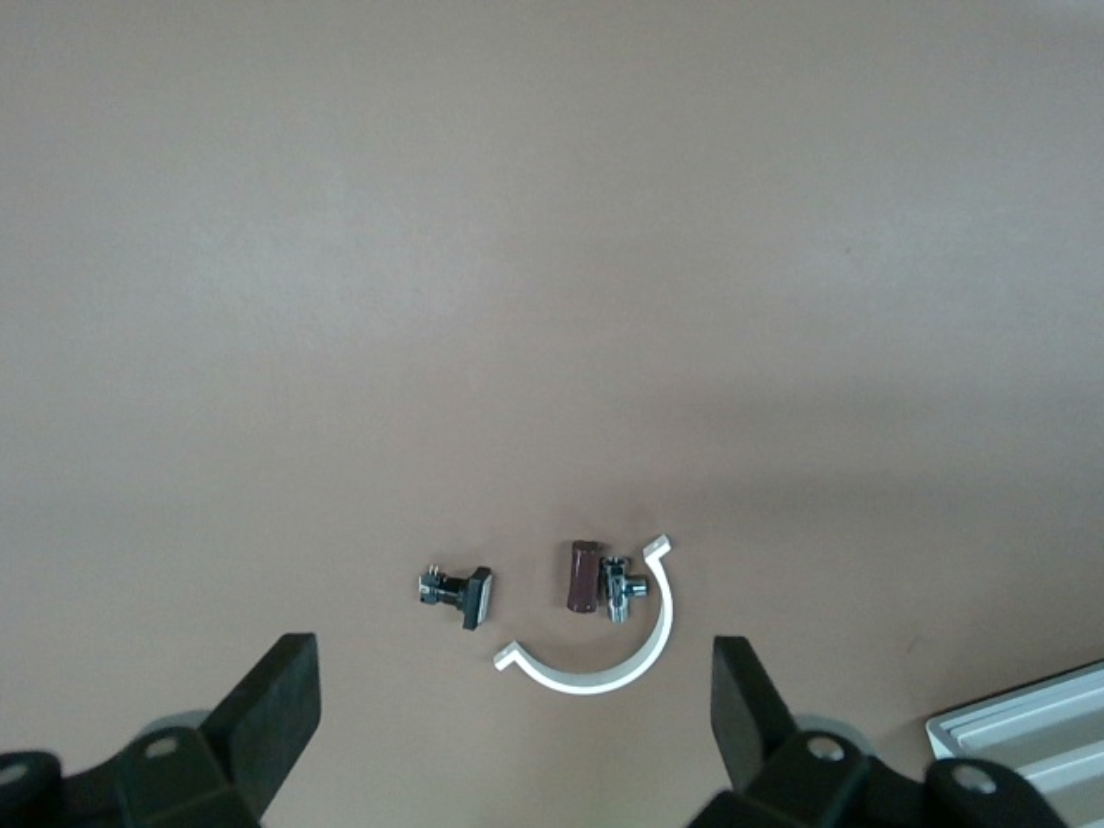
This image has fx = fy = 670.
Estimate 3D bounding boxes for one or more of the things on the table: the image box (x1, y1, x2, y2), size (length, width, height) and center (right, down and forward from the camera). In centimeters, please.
1. brown cylinder: [568, 540, 604, 614]; [6.1, 2.7, 2.7]; [3.0, 14.7, 61.5] cm
2. dark metal pipe fitting: [602, 557, 649, 624]; [5.9, 3.6, 2.0]; [6.7, 16.2, 62.1] cm
3. white curved handle: [493, 535, 673, 695]; [19.4, 9.5, 2.7]; [5.1, 20.5, 62.3] cm

